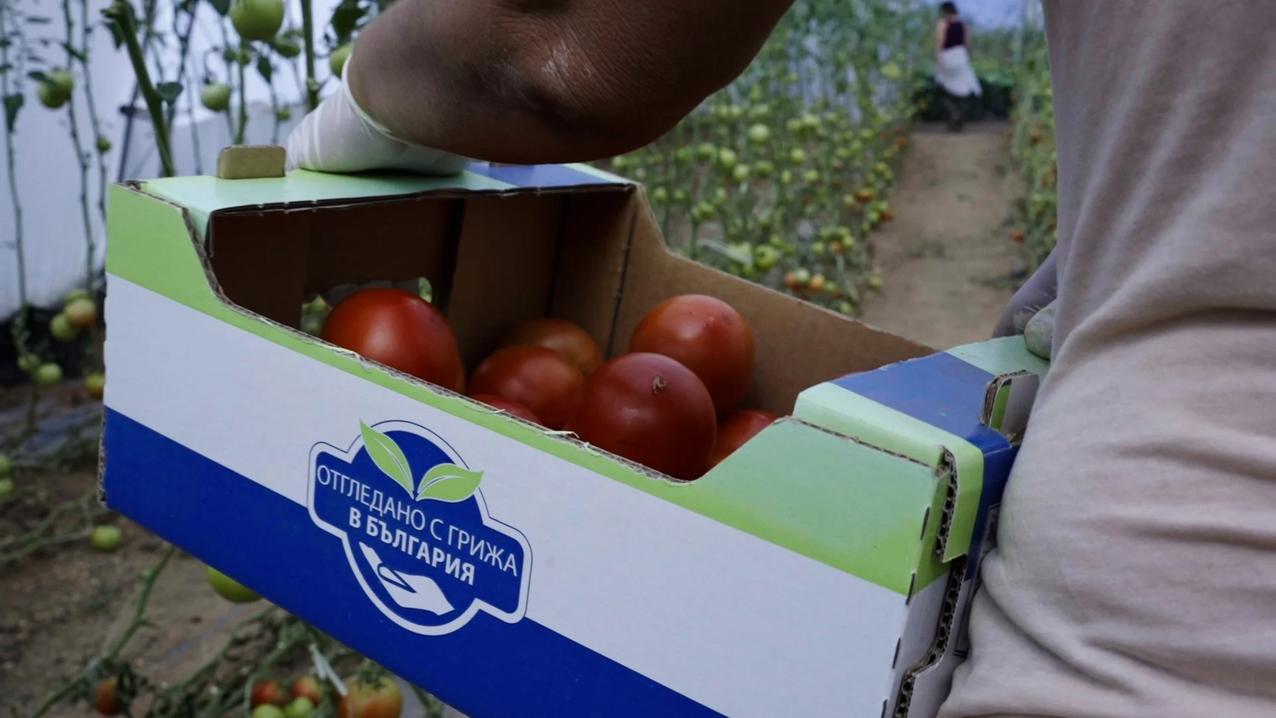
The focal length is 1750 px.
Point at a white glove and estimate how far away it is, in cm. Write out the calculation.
Pixel: (359, 142)
Edge pixels: (296, 127), (466, 166)
Size in pixels = sqrt((466 - 296)^2 + (166 - 127)^2) = 174 px
Physical size: about 8.9 cm
Depth = focal length * physical size / size in pixels = 1750 * 8.9 / 174 = 89.5 cm
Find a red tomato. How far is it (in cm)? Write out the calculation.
Pixel: (648, 414)
Edge pixels: (583, 387), (712, 441)
Size in pixels = sqrt((712 - 583)^2 + (441 - 387)^2) = 140 px
Physical size: about 6.7 cm
Depth = focal length * physical size / size in pixels = 1750 * 6.7 / 140 = 83.8 cm
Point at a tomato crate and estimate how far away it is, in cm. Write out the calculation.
Pixel: (517, 494)
Edge pixels: (109, 335), (970, 571)
Size in pixels = sqrt((970 - 109)^2 + (571 - 335)^2) = 893 px
Physical size: about 37.6 cm
Depth = focal length * physical size / size in pixels = 1750 * 37.6 / 893 = 73.7 cm
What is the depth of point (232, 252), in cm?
91.1
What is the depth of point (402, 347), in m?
0.87
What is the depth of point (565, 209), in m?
1.10
